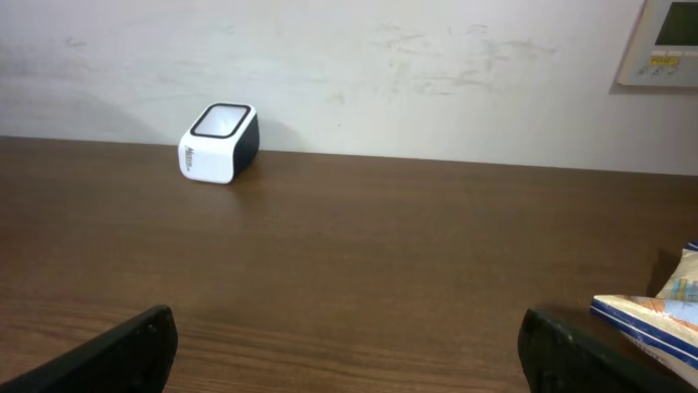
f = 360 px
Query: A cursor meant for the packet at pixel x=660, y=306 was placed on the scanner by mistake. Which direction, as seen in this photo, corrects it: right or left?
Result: right
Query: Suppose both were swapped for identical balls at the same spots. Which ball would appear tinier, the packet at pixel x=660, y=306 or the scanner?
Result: the scanner
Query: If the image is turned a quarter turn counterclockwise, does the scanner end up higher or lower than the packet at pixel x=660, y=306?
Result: lower
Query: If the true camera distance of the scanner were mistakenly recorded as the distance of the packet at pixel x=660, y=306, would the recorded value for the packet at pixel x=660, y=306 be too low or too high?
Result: too high
